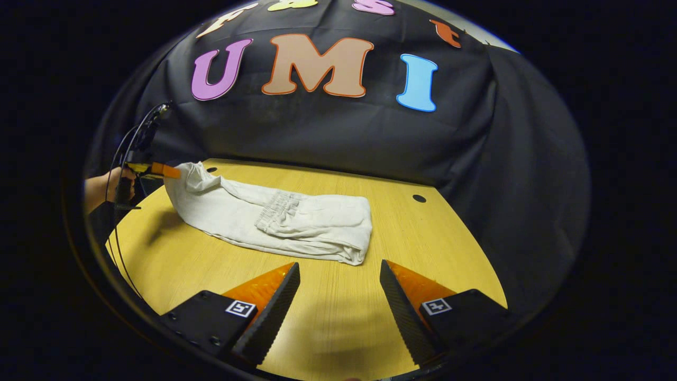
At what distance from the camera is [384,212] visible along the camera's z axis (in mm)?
492

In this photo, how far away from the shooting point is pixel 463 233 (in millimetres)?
427

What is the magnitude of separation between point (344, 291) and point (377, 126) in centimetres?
57.8

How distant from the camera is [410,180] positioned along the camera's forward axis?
0.69 m

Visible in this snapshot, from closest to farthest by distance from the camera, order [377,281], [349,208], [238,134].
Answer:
[377,281] → [349,208] → [238,134]

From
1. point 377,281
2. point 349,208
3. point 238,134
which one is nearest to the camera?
point 377,281

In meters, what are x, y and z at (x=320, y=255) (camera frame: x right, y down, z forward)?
(-0.036, 0.137, 0.313)

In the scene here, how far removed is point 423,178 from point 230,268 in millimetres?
756

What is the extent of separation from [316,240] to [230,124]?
0.63 meters

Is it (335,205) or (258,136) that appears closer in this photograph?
(335,205)

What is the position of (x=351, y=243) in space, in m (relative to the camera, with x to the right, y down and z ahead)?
(0.023, 0.102, 0.302)

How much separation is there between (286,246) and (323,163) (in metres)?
0.44

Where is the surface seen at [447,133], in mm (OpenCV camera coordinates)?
(442, -284, 542)

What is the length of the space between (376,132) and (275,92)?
40.6cm

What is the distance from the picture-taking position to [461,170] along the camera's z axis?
2.005 feet

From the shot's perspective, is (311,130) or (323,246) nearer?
(323,246)

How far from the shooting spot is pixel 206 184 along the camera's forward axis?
0.43m

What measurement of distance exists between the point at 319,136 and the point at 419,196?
0.46 metres

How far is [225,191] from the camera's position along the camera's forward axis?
458mm

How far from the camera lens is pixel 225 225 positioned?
13.35 inches

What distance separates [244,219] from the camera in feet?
1.21

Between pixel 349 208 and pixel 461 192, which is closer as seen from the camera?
pixel 349 208

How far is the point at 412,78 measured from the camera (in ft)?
1.45
